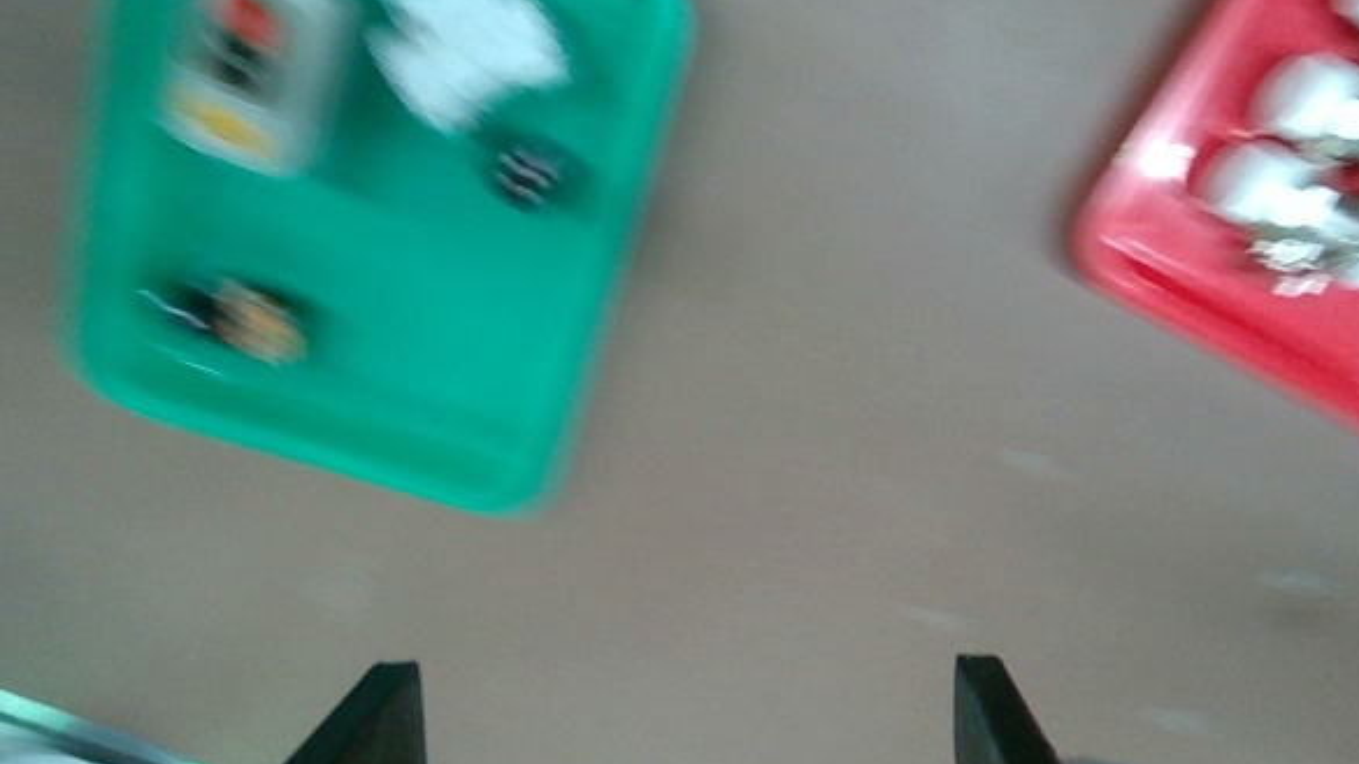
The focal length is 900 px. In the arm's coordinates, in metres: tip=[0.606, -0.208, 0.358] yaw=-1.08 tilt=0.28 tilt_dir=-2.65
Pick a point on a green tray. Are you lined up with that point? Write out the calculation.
Green tray: pixel (461, 303)
Where the gripper would land: (729, 212)
Offset right in the image ≈ -0.157 m
Offset up in the image ≈ -0.049 m
Image right, in the arm's axes = (cos(yaw), sin(yaw)) = (cos(-1.08), sin(-1.08)) = (0.471, -0.882)
Image up, in the arm's axes = (-sin(yaw), cos(yaw)) = (0.882, 0.471)
Move = offset right × image right + offset up × image up = -0.157 × (0.471, -0.882) + (-0.049) × (0.882, 0.471) = (-0.117, 0.115) m
Goal = tip + move = (0.606, -0.208) + (-0.117, 0.115) = (0.489, -0.093) m
Distance to move = √((-0.117)² + 0.115²) = 0.164 m
Lined up (within 0.02 m)? 0.164 ≥ 0.02, so no
